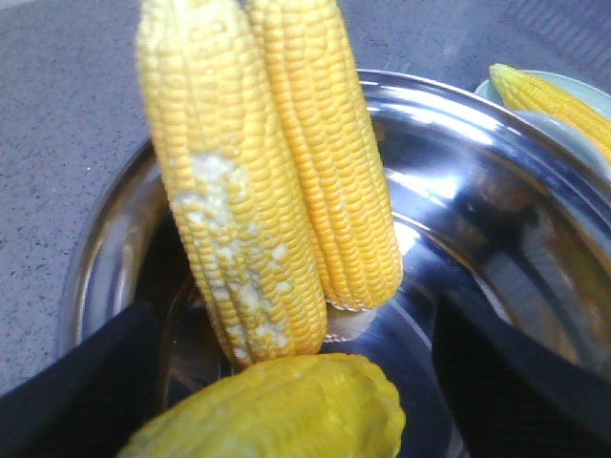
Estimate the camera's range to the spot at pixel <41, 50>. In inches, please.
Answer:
15.7 inches
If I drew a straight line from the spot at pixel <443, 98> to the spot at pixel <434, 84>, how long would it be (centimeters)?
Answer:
0.8 centimeters
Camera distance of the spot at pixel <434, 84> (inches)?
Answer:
9.3 inches
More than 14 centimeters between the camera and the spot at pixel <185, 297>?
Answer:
Yes
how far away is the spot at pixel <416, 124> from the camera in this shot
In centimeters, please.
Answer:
24.0 centimeters
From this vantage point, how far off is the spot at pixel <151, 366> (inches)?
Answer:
4.4 inches
